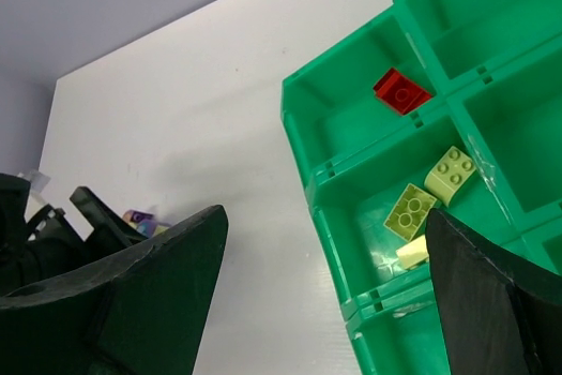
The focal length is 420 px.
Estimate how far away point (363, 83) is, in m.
0.460
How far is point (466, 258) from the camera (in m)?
0.101
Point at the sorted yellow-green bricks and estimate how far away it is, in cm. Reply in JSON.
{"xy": [449, 173], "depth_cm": 38.1}
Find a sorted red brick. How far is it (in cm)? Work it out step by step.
Pixel: (400, 90)
Endpoints: (390, 107), (410, 81)
Size in pixels = sqrt((410 - 390)^2 + (107 - 81)^2) = 33 px
Actual size ≈ 3.2 cm
Depth = focal length * actual size / size in pixels = 420 * 3.2 / 33 = 40.7 cm
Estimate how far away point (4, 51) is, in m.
0.777
